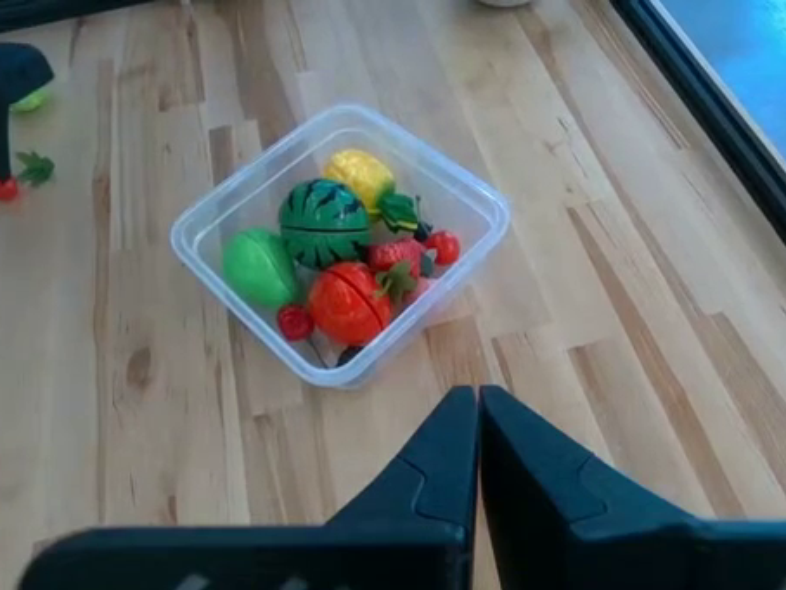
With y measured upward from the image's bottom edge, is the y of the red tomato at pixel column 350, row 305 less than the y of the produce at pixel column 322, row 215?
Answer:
yes
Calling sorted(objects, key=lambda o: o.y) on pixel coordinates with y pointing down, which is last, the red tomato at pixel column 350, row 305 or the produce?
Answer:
the red tomato
